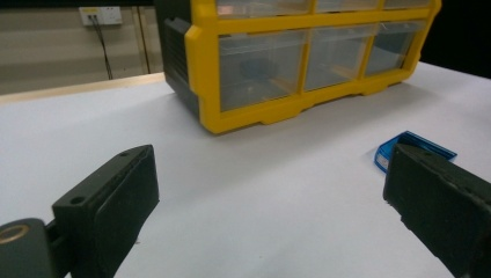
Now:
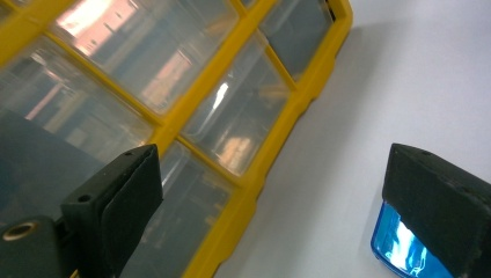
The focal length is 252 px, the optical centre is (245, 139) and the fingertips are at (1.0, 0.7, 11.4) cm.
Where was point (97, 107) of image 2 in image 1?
out of view
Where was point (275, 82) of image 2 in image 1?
[350, 66]
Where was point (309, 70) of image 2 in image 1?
[371, 77]
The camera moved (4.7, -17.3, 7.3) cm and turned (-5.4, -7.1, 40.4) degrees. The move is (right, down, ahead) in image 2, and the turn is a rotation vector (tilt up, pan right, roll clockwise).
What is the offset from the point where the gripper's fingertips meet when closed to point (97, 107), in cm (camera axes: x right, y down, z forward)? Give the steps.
Match in image 1: out of view, so can't triangulate
Estimated depth ~ 15.7 cm
Right of the camera = (x - centre x) * depth / focal length = (97 - 245) * 15.7 / 252 = -9.2 cm
Down from the camera = (y - centre y) * depth / focal length = (107 - 139) * 15.7 / 252 = -2.0 cm
Offset = (right, down, depth) - fingertips = (-9.2, -2.0, 15.7) - (1.0, 0.7, 11.4) = (-10.2, -2.7, 4.3) cm
Would the fingertips close on that exact spot? no
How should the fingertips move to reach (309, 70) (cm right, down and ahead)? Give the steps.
Match in image 1: (371, 77)
Lens distortion: small
Corrected for the turn = (371, 77) rotated by (5.4, 7.1, -40.4) degrees = (328, -38)
Shift in y = -38 - 70 = -108 px
Pixels from centre = -38 - 139 = -177 px
Depth = (focal length * move down - pixels from centre * move ahead) / shift = (252 * (-17.3) - (-177) * 7.3) / (-108) = (-4359.6 - (-1292.1)) / (-108) = -3067.5 / (-108) = 28.4 cm
Right of the camera = (x - centre x) * depth / focal length = (309 - 245) * 28.4 / 252 = 7.2 cm
Down from the camera = (y - centre y) * depth / focal length = (70 - 139) * 28.4 / 252 = -7.8 cm
Offset = (right, down, depth) - fingertips = (7.2, -7.8, 28.4) - (1.0, 0.7, 11.4) = (6.2, -8.5, 17.0) cm
Would the fingertips close on that exact spot? no
